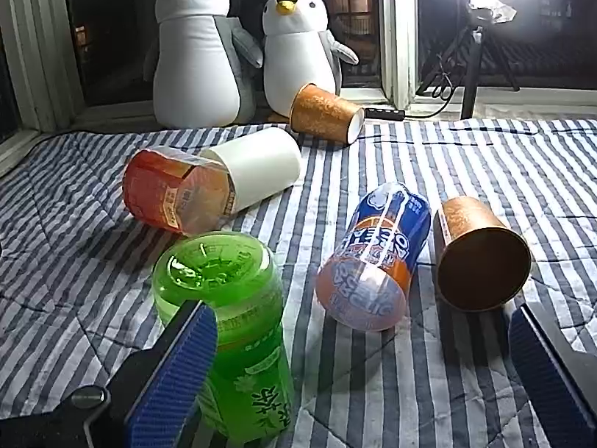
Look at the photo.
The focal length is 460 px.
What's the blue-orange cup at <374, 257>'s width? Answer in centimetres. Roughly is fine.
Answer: 6 centimetres
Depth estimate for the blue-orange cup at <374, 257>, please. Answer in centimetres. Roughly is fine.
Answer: 31 centimetres
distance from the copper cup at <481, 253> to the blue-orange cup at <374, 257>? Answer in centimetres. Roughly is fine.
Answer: 8 centimetres
